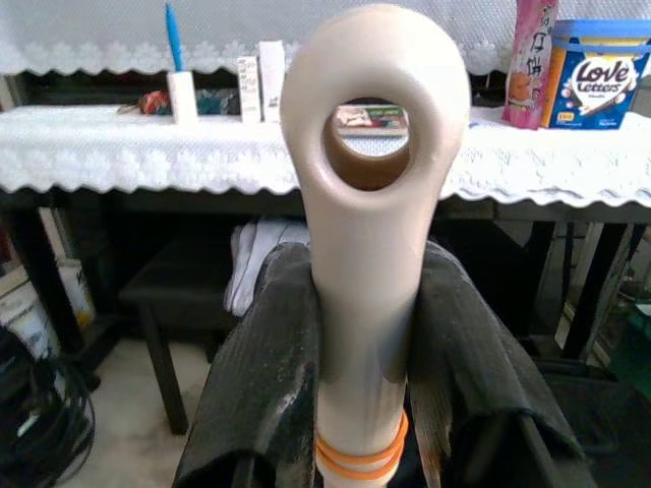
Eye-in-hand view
nearer to lens (the surface at (489,197) / the surface at (459,306)):
The surface at (459,306)
estimated depth of the surface at (332,422):
9.5 cm
the surface at (388,324) distance to camera:
7.6 cm
